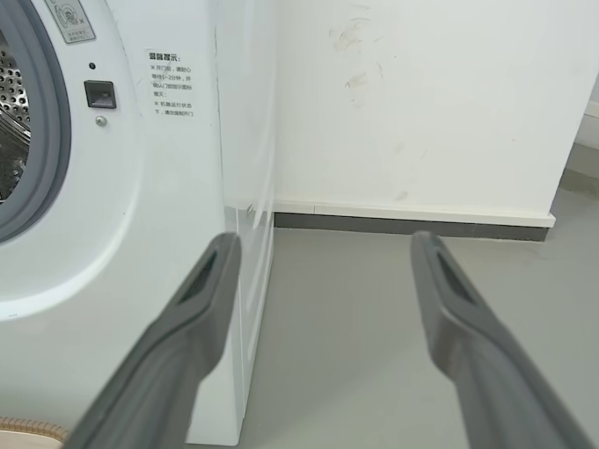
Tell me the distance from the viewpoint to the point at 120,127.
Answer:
approximately 0.369 m
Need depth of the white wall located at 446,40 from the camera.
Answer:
approximately 0.863 m
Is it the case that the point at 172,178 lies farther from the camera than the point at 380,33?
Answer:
nope
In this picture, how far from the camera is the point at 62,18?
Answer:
approximately 0.329 m
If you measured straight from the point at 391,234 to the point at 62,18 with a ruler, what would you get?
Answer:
approximately 0.885 m
